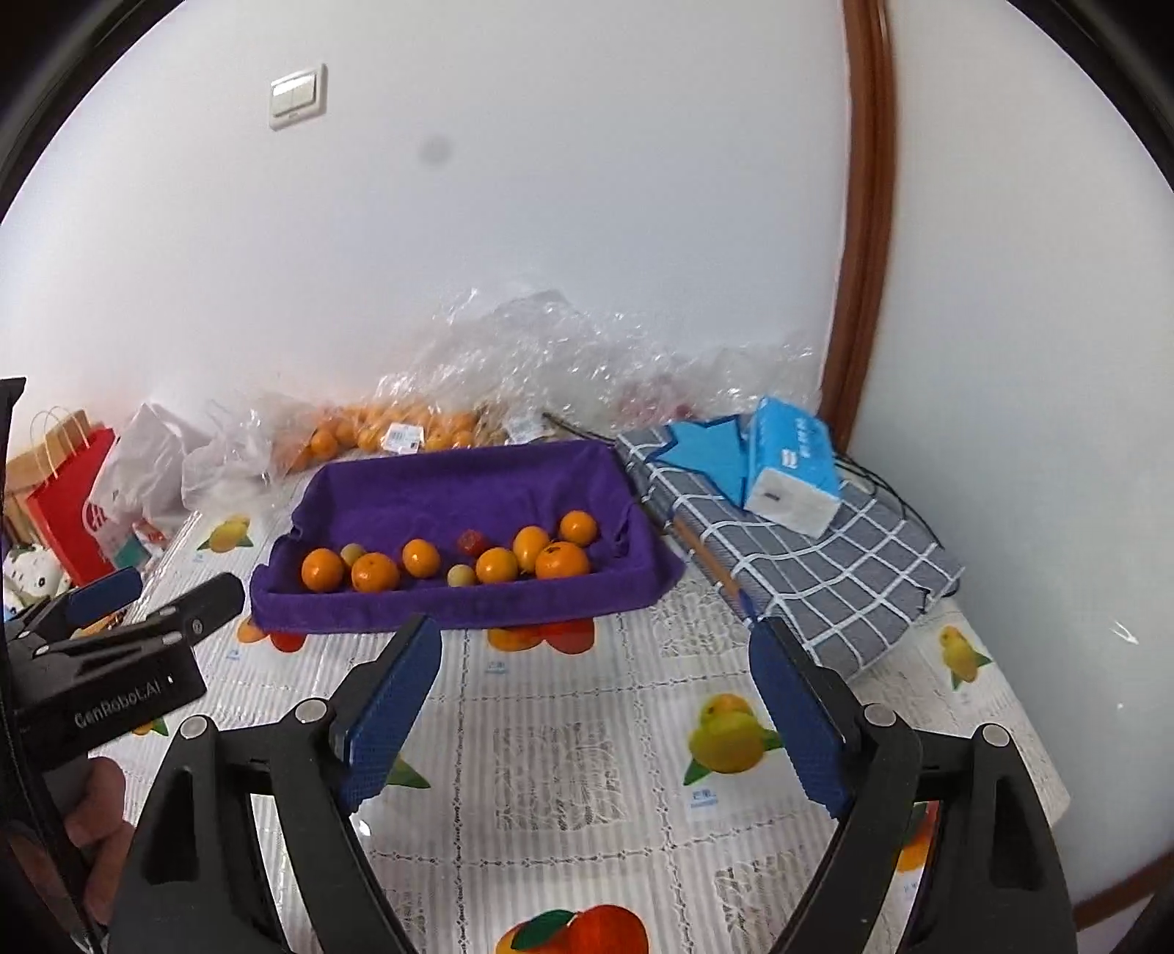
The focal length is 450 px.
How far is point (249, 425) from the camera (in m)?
0.38
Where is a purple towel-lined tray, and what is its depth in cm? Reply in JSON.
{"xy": [381, 501], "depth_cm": 45.5}
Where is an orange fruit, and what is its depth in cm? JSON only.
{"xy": [560, 561], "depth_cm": 34.7}
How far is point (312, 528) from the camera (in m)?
0.39
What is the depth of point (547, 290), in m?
0.56
